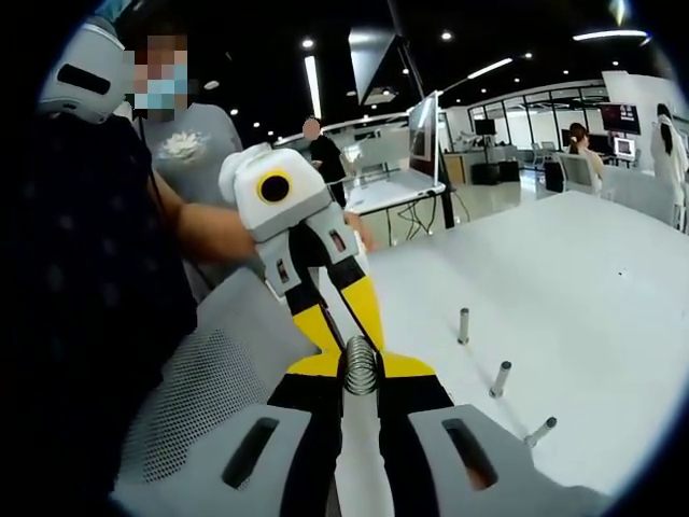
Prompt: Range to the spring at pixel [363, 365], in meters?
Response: 0.106

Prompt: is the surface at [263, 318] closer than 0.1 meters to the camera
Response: no

